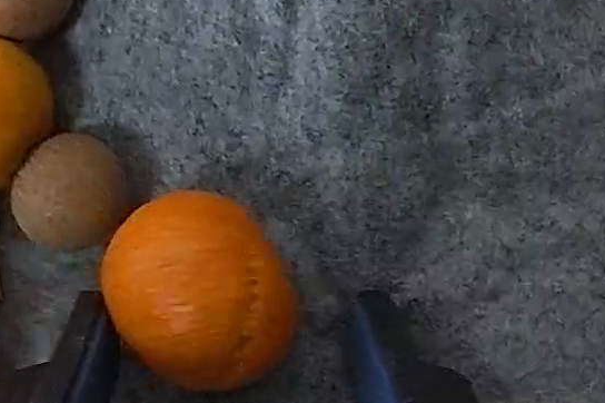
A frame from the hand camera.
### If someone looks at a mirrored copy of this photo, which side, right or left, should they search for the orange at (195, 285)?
right

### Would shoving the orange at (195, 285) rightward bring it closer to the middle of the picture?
yes

